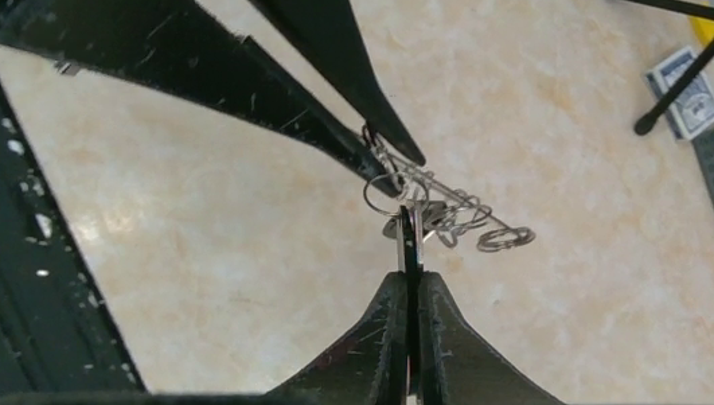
Input: does the surface at (x=45, y=219) sit closer to the lens than the surface at (x=283, y=90) does
Write 1 for yes and 0 for no.
Output: 0
Input: What's the range from the camera to the surface at (x=260, y=82)?
Output: roughly 126mm
Input: I'd like to know which is nearer the camera: the surface at (x=156, y=365) or the surface at (x=401, y=331).
Output: the surface at (x=401, y=331)
Input: Give the depth of the surface at (x=22, y=335) relative to the camera.
Output: roughly 456mm
